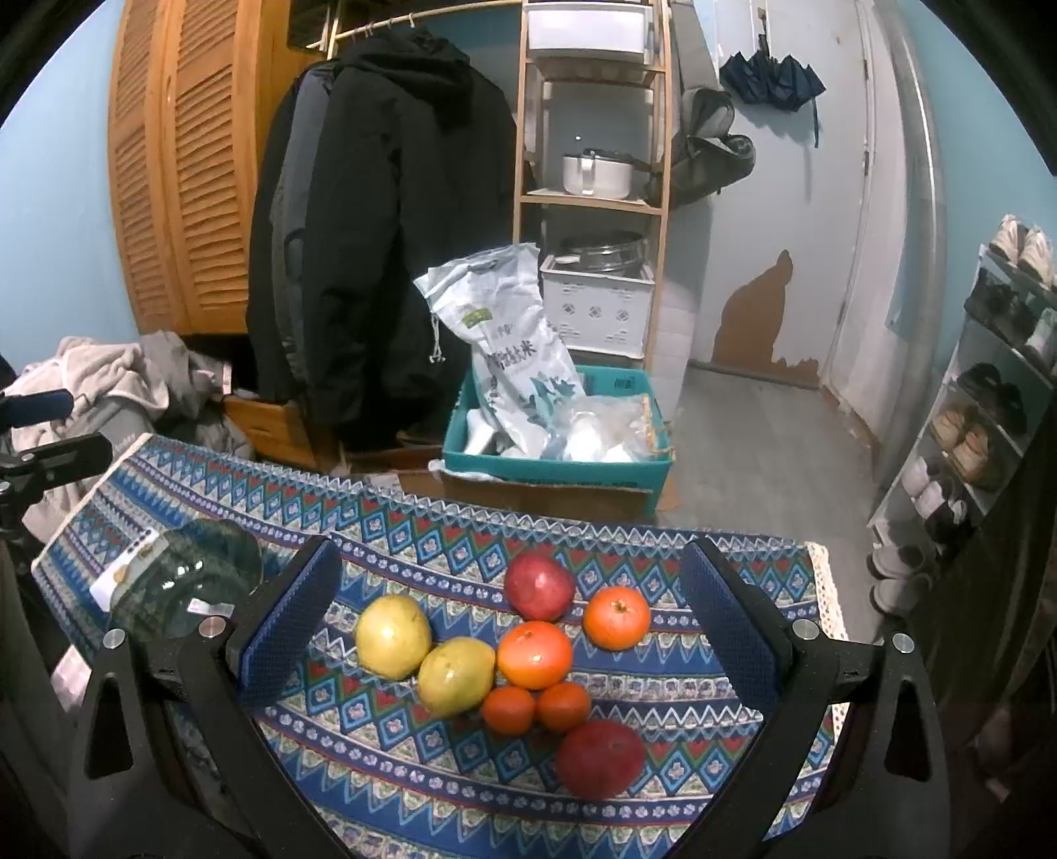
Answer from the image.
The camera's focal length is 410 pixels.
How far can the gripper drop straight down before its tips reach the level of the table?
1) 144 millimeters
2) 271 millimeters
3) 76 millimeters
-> 2
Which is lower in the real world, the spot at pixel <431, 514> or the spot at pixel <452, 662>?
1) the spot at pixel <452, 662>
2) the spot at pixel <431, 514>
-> 2
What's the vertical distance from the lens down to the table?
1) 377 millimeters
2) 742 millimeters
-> 1
